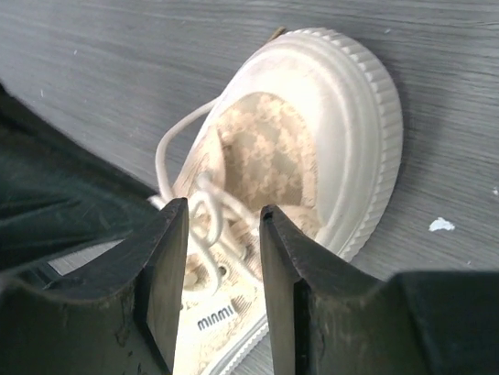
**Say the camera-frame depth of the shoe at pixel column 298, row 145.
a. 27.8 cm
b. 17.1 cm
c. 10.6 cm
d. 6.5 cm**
b.

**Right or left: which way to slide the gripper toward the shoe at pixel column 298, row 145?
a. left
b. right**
b.

